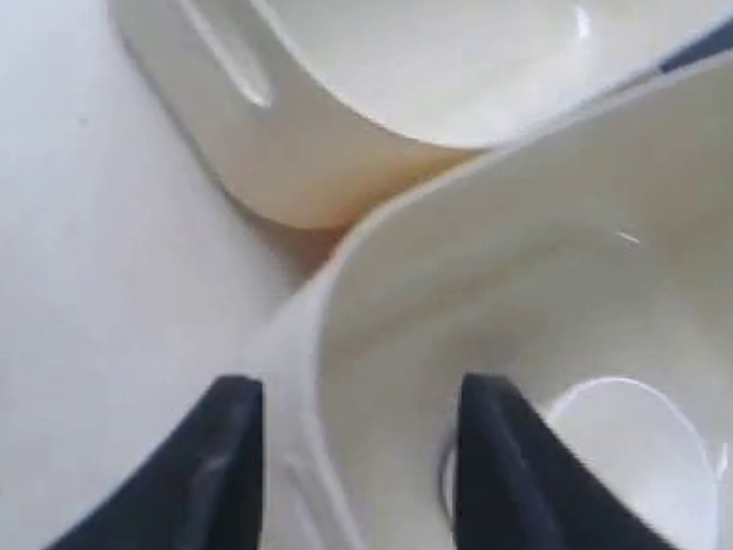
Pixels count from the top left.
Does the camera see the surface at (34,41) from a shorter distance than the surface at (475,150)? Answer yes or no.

No

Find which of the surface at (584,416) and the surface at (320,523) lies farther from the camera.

The surface at (584,416)

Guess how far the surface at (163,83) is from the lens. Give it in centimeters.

Roughly 34.3cm

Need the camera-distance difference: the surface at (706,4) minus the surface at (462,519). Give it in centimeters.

Roughly 24.8cm

